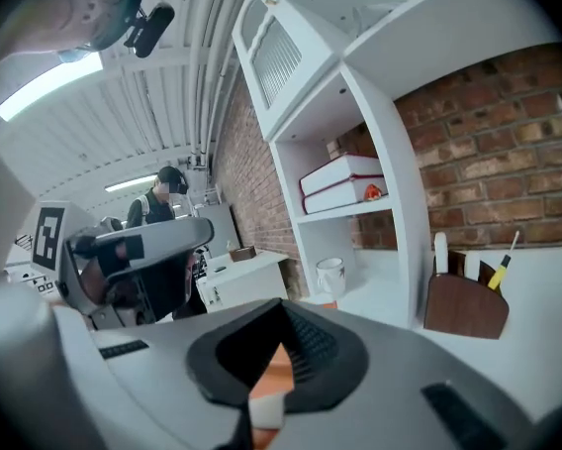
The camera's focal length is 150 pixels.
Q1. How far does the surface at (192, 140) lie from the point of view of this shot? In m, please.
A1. 1.943 m.

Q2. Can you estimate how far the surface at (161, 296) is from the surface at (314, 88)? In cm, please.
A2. approx 40.5 cm

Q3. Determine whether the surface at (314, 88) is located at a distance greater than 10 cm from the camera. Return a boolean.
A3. True

